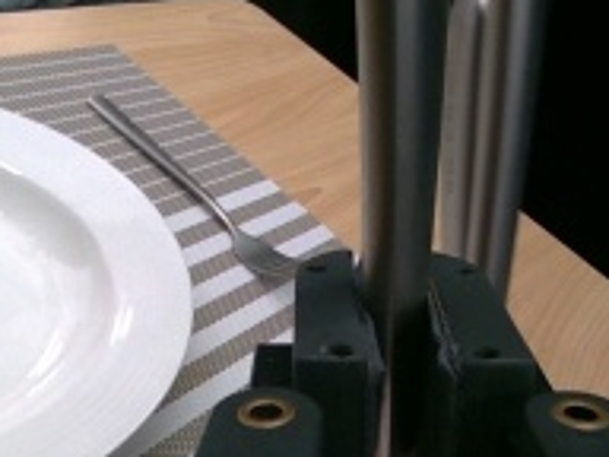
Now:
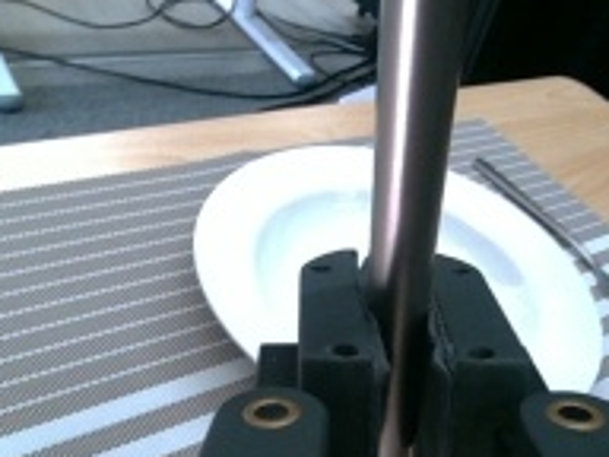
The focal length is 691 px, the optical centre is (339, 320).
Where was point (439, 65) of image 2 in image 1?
moved
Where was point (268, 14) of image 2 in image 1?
out of view
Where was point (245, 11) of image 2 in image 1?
out of view
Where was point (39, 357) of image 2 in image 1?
out of view
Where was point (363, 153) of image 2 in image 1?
out of view
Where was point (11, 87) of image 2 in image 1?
out of view
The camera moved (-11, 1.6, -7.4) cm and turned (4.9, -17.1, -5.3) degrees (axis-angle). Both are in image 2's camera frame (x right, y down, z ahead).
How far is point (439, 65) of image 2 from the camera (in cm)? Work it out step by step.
Same point in image 1: it moved, so can't triangulate
Depth by eye ≈ 7.9 cm
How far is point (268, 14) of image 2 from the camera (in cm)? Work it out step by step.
Same point in image 1: out of view, so can't triangulate
Depth by eye ≈ 218.9 cm
